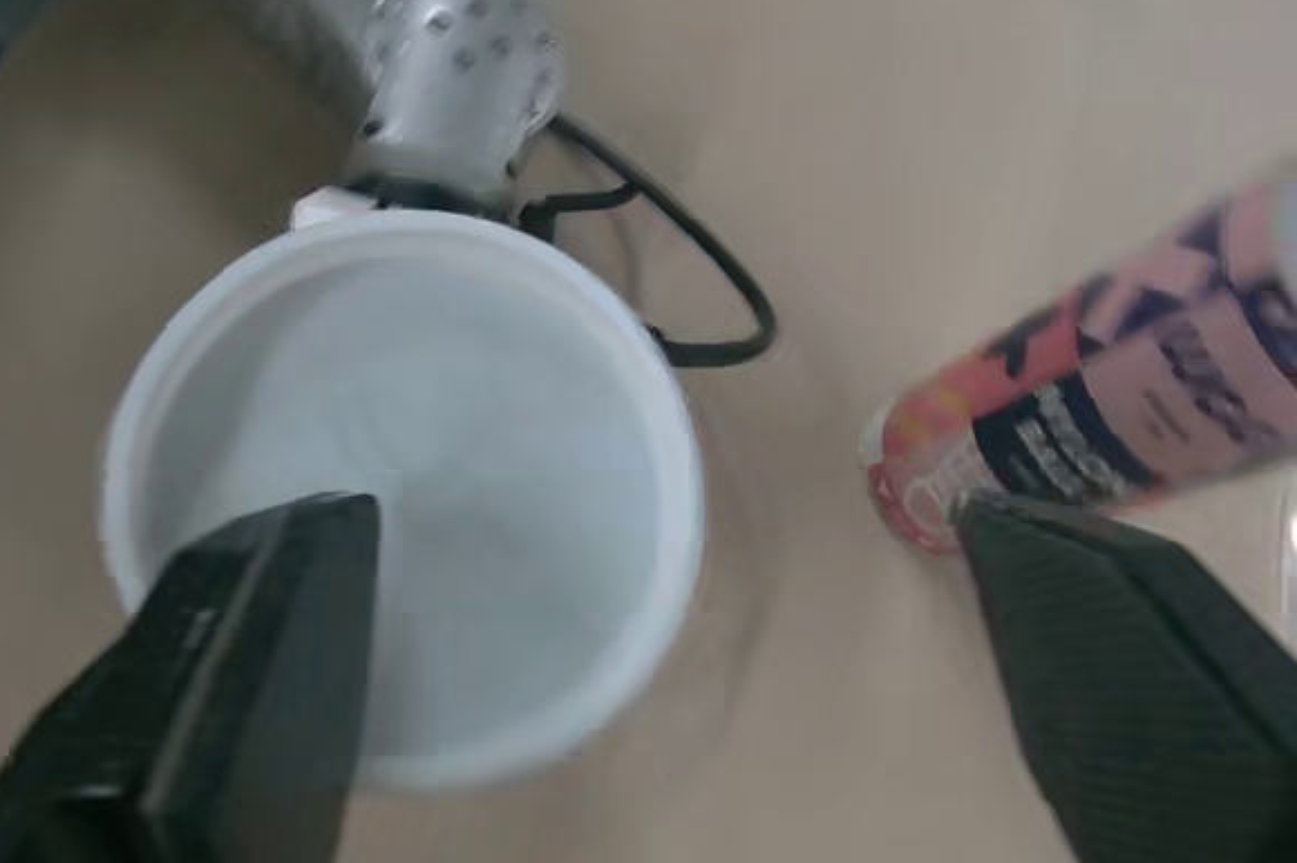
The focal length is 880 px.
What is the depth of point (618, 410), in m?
0.108
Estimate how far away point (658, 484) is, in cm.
10.6
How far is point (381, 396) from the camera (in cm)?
10.9
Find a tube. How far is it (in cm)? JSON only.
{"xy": [1085, 394], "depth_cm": 22.5}
